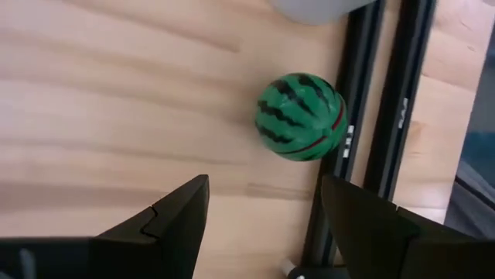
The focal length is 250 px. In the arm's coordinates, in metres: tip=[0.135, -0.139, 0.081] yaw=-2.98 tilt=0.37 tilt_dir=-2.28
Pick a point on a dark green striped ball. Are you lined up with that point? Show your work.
Dark green striped ball: pixel (300, 116)
Where the gripper would land: (225, 151)
Error right in the image: about 0.036 m
Error up in the image: about 0.028 m
Image right, in the arm's axes = (cos(yaw), sin(yaw)) = (cos(-2.98), sin(-2.98)) = (-0.987, -0.161)
Image up, in the arm's axes = (-sin(yaw), cos(yaw)) = (0.161, -0.987)
Move = error right * image right + error up * image up = 0.036 * (-0.987, -0.161) + 0.028 * (0.161, -0.987) = (-0.031, -0.033) m
New position = tip + move = (0.135, -0.139) + (-0.031, -0.033) = (0.104, -0.172) m
Length of the move = sqrt((-0.031)^2 + (-0.033)^2) = 0.045 m
Lined up (within 0.02 m)? 0.045 >= 0.02, so no
